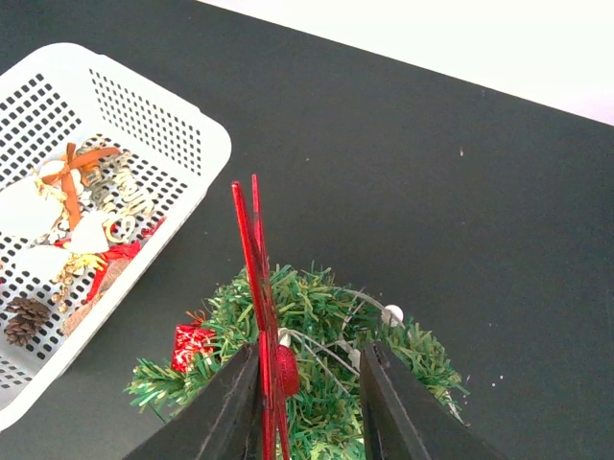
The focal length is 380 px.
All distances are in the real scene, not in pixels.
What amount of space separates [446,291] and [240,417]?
447 mm

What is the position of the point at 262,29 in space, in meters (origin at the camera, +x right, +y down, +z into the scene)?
(-0.066, -0.329, 0.608)

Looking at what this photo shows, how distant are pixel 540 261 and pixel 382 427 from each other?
1.691 ft

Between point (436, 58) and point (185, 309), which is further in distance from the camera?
point (436, 58)

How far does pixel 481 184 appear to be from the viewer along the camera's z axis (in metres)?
0.53

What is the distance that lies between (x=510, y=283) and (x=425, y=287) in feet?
0.38

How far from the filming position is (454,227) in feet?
1.65

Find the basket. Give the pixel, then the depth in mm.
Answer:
[206,144], 424 mm

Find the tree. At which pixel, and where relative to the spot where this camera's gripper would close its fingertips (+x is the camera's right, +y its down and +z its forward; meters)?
[317, 316], offset (0.005, 0.015, 0.115)

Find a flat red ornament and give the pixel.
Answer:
(251, 259)

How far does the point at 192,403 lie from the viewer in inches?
2.45

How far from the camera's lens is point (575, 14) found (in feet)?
1.55

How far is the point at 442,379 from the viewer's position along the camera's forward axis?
18.0 centimetres

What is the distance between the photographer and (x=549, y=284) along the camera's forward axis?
48.2 centimetres

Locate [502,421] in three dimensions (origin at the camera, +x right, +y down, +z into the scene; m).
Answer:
(0.224, 0.214, 0.417)

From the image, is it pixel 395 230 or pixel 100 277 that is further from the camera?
pixel 395 230

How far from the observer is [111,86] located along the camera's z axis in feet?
1.44

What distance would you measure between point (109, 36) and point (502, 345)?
709 mm

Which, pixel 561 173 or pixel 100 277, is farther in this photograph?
pixel 561 173

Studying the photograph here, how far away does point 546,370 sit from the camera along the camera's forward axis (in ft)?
1.45
